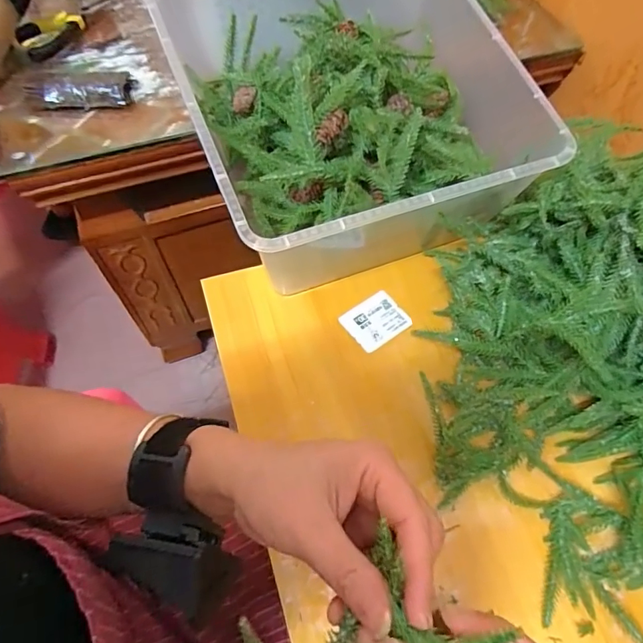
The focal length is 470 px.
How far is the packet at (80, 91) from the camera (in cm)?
55.1
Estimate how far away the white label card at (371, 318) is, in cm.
46.5
